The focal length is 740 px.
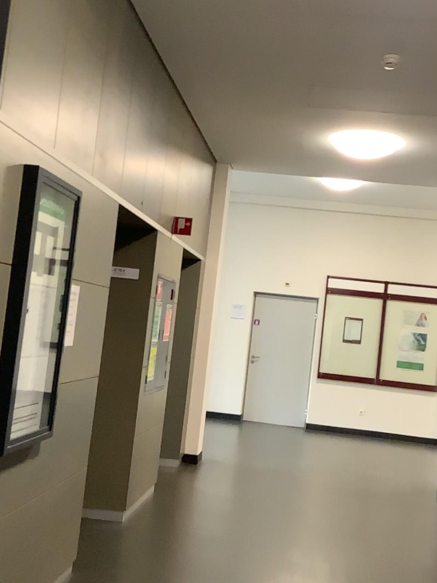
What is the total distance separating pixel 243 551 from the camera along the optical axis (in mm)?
4720

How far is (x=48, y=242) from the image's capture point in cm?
317

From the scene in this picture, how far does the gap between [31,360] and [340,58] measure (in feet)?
8.31

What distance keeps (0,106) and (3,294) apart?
2.24 ft

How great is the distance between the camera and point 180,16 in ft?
13.3

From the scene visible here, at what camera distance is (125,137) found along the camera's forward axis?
427cm

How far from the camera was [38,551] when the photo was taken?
11.3 ft

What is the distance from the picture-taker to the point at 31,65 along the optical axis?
284 centimetres

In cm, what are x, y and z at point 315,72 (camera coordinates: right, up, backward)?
(61, 137, -459)

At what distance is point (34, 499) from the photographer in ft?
11.1

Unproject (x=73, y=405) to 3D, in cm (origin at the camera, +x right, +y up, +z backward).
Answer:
(-73, -57, -376)

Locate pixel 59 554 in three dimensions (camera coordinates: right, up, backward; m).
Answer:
(-0.79, -1.32, -3.74)

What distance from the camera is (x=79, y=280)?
12.0 ft

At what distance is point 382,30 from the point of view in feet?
12.7
